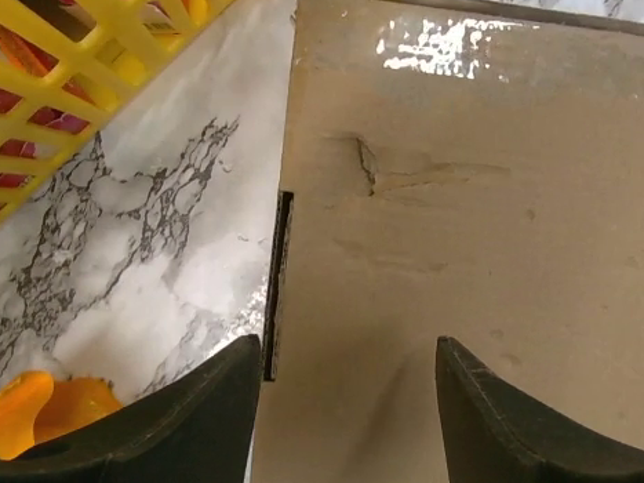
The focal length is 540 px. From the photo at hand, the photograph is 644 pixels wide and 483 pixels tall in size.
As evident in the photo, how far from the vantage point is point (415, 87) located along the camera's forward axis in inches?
6.49

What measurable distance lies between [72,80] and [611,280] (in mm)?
185

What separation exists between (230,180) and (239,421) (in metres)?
0.128

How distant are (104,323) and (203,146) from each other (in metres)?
0.086

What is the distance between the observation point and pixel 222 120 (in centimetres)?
23.2

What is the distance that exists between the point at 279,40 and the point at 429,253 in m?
0.119

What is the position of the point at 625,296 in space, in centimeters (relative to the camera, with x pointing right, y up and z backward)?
(9.6, -1.7, -16.2)

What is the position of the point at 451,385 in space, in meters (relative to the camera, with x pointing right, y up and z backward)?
(0.030, -0.033, -0.119)

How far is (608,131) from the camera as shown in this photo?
0.161 meters

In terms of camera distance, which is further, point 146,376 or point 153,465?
point 146,376

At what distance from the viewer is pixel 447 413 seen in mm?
126

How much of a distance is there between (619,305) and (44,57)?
18.8 cm

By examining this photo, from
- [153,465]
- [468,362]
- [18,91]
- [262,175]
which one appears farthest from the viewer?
[262,175]

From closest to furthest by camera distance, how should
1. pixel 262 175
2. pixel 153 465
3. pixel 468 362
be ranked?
1. pixel 153 465
2. pixel 468 362
3. pixel 262 175

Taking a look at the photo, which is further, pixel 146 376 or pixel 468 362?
pixel 146 376

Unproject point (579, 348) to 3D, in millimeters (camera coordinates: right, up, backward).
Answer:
(82, -34, -164)

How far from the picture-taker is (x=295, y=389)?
0.168m

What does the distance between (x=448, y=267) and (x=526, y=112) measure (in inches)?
2.08

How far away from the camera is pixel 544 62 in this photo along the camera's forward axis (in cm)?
16.2

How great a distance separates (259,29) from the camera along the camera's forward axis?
0.231 metres

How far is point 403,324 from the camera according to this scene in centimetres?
16.7

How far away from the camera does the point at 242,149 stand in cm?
23.2

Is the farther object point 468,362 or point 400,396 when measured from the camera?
point 400,396
